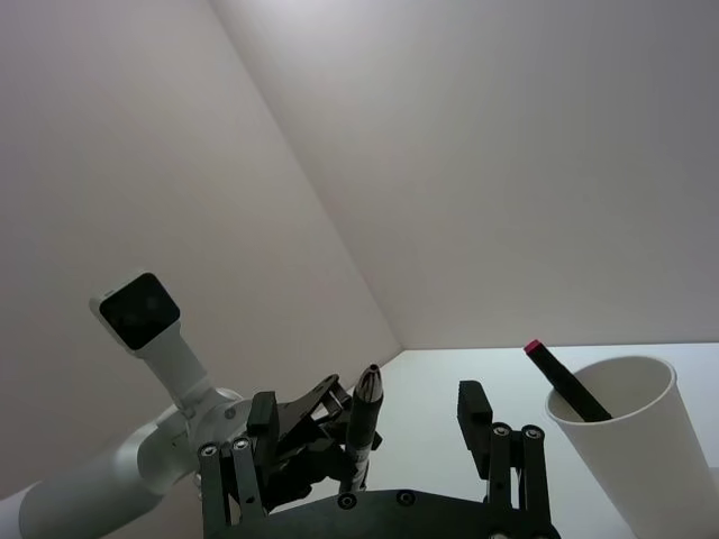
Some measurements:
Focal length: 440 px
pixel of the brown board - brown board not found
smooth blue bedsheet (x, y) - not in this picture
depth of the cup - 279 mm
how much farther pixel (x=421, y=371) is than pixel (x=677, y=423) - 619 mm
